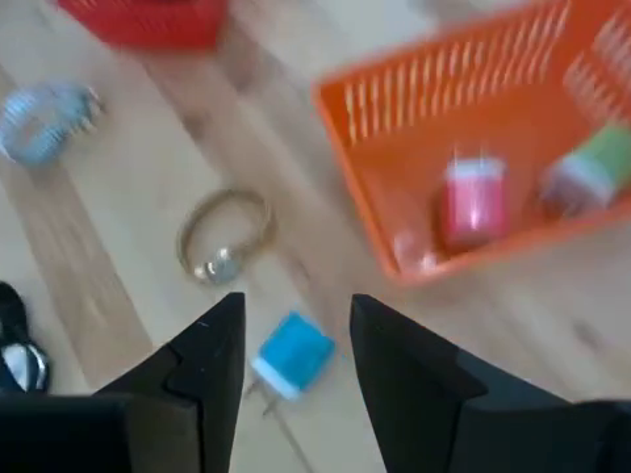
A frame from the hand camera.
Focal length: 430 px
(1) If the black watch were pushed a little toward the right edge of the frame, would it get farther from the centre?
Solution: No
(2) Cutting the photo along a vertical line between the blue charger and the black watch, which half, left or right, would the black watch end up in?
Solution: Left
